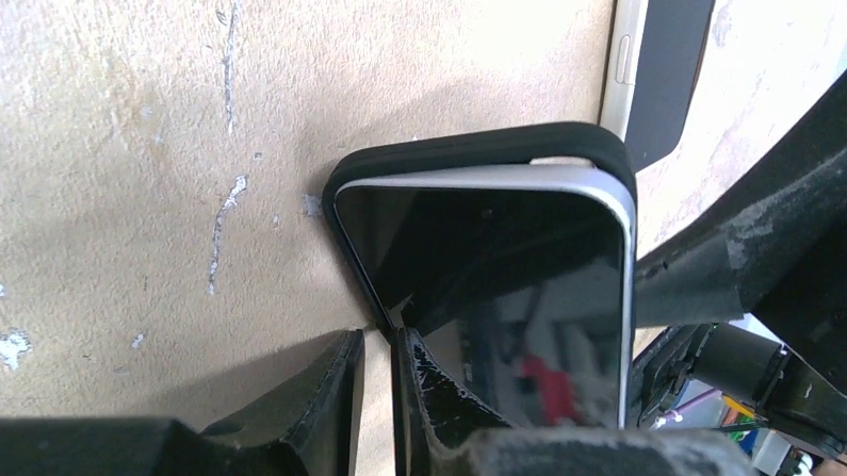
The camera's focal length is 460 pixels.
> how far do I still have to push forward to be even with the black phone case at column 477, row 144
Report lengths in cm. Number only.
0.9
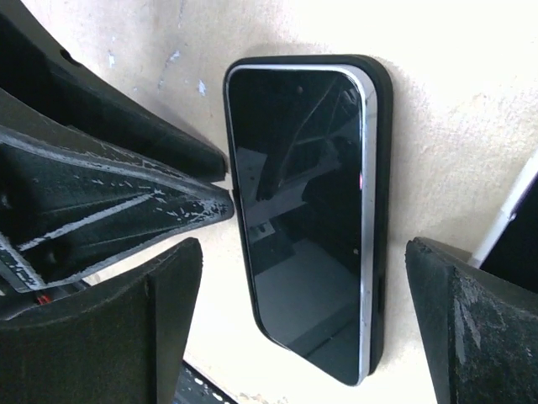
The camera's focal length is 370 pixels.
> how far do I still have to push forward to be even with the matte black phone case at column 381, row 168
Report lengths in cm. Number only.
1.4
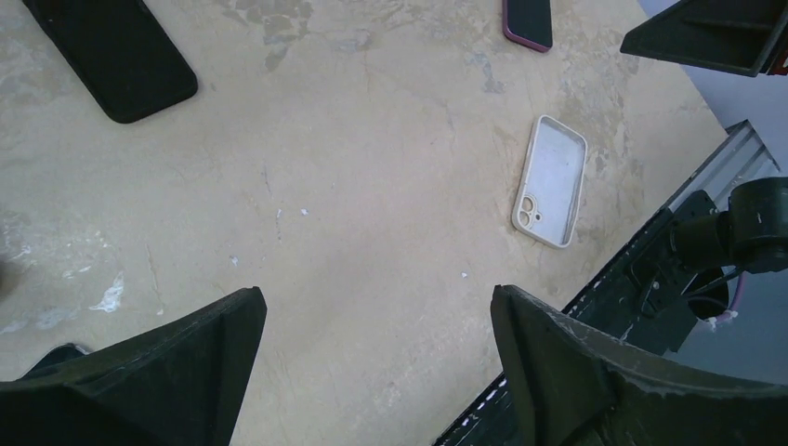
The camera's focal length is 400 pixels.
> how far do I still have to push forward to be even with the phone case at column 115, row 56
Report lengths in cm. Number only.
23.8
